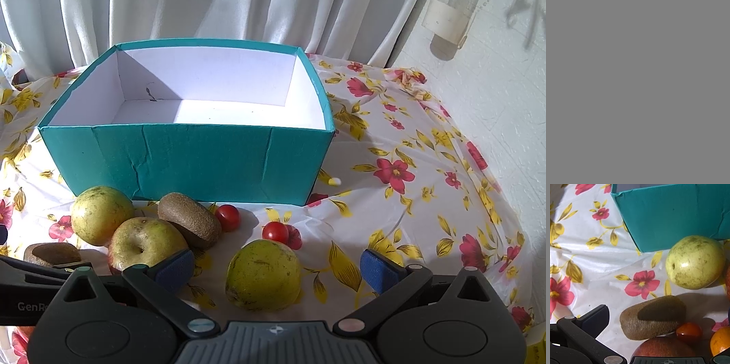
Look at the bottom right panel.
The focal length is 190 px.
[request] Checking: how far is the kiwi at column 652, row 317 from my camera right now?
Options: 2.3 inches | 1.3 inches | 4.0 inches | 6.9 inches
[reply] 6.9 inches
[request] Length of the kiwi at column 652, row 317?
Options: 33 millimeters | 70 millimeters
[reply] 70 millimeters
